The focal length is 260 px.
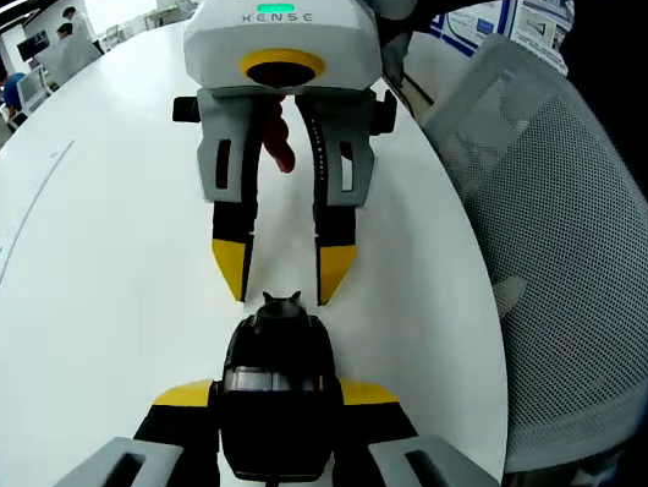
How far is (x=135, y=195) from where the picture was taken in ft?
0.722

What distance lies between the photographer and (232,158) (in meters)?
0.131

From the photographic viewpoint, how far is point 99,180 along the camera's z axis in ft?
0.756

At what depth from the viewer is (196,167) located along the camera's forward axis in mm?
244

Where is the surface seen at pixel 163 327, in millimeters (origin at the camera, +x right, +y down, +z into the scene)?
(-118, 63, 159)

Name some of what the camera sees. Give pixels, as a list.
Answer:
- grey mesh chair [571, 252]

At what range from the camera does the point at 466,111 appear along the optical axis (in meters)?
0.271

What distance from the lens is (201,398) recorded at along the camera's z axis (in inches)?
3.06

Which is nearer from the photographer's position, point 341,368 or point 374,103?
point 374,103

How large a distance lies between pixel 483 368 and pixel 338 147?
200 mm

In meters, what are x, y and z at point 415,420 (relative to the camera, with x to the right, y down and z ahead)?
(0.070, 0.123, 0.145)

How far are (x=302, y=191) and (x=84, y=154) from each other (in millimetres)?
365

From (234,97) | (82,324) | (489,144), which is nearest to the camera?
(234,97)

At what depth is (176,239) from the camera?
19.8 centimetres

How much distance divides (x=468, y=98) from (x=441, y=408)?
0.342m

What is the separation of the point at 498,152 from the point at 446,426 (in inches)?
11.28

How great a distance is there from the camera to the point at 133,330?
0.153 metres

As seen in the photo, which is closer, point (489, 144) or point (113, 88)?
point (489, 144)
